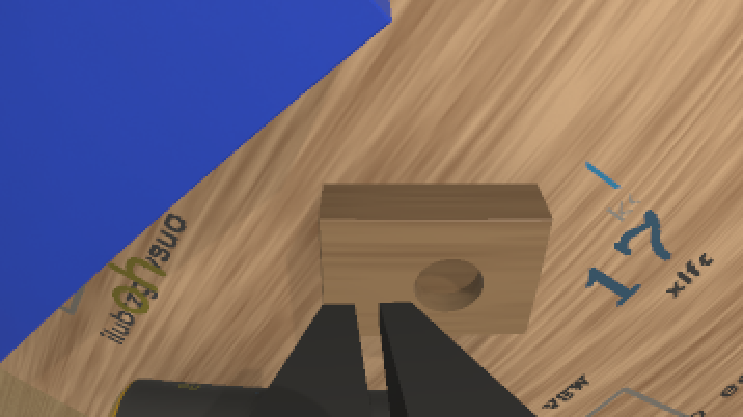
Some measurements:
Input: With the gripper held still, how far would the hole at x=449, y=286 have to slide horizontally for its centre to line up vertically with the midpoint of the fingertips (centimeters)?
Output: 3.0 centimetres.
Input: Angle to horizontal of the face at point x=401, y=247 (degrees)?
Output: 0 degrees.
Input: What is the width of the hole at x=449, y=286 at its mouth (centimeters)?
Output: 2.0 centimetres.
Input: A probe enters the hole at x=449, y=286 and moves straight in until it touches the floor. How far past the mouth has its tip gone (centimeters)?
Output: 0.8 centimetres.
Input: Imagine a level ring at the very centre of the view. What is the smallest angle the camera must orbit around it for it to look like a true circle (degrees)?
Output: 34 degrees.
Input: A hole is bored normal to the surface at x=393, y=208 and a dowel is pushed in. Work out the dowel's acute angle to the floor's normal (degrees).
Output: 90 degrees.
